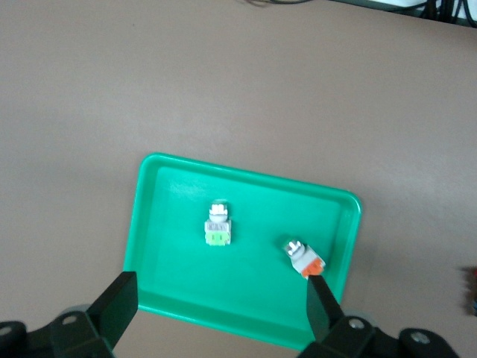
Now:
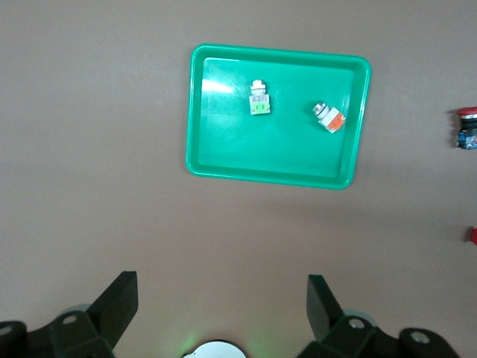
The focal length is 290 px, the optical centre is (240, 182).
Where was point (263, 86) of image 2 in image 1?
[225, 211]
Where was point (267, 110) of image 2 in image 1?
[227, 241]
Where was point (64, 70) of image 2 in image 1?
out of view
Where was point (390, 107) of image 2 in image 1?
[386, 253]
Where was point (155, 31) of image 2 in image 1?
[105, 129]
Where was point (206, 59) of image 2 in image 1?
[161, 168]
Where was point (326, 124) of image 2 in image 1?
[299, 270]
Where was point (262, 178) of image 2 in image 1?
[213, 323]
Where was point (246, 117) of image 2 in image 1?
[201, 242]
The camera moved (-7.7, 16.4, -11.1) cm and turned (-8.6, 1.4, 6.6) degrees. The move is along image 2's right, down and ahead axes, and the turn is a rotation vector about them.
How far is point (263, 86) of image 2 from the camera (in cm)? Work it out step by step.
Match in image 1: (225, 211)
Lens distortion: small
With the camera's turn undone = (225, 211) rotated by (8.6, -1.4, -6.6) degrees = (219, 169)
Parallax in y = 169 − 86 = 83 px
Pixels from centre = 169 − 182 = -13 px
Depth = (focal length × move down − pixels from centre × move ahead) ÷ parallax = (290 × 16.4 − (-13) × (-11.1)) ÷ 83 = (4756 − 144.3) ÷ 83 = 4611.7 ÷ 83 = 55.6 cm
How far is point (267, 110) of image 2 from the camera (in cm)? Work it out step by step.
Match in image 1: (227, 241)
Lens distortion: small
With the camera's turn undone = (227, 241) rotated by (8.6, -1.4, -6.6) degrees = (224, 198)
Parallax in y = 198 − 110 = 88 px
Pixels from centre = 198 − 182 = 16 px
Depth = (focal length × move down − pixels from centre × move ahead) ÷ parallax = (290 × 16.4 − 16 × (-11.1)) ÷ 88 = (4756 − (-177.6)) ÷ 88 = 4933.6 ÷ 88 = 56.1 cm
